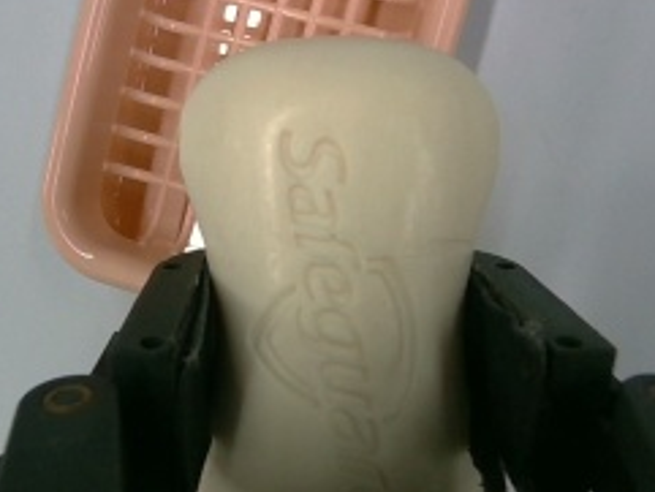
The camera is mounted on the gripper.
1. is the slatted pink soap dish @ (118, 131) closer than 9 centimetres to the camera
No.
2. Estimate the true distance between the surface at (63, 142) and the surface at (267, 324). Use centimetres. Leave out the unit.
9
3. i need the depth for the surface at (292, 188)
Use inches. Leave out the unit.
3
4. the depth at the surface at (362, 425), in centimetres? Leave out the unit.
8
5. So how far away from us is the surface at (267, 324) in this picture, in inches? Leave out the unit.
3
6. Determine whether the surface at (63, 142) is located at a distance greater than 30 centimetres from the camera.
No.
